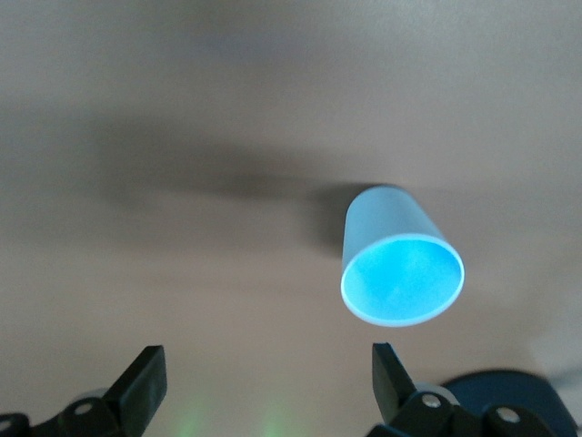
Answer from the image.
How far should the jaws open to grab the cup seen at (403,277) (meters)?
0.073

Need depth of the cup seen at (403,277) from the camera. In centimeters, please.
26.7

